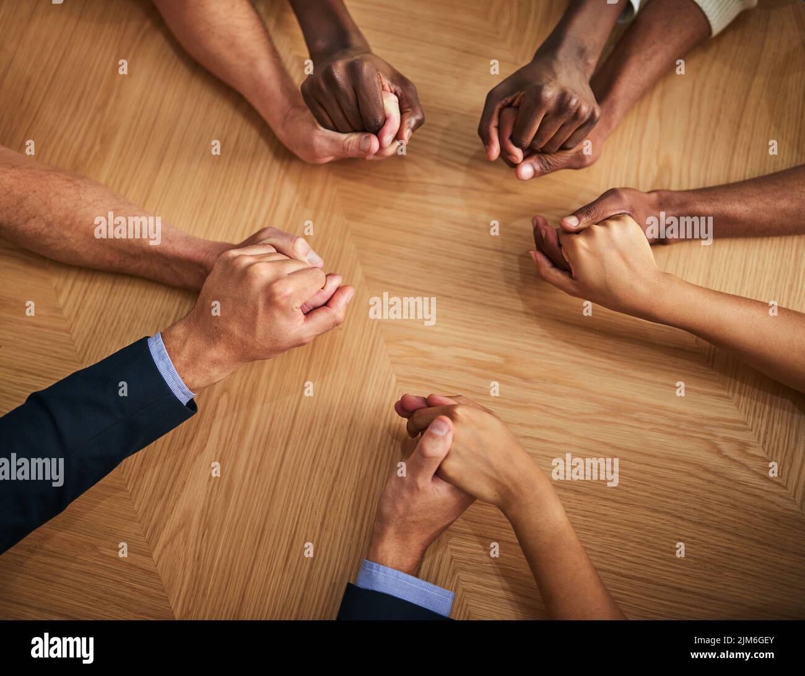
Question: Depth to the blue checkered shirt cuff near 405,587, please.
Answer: 745 mm.

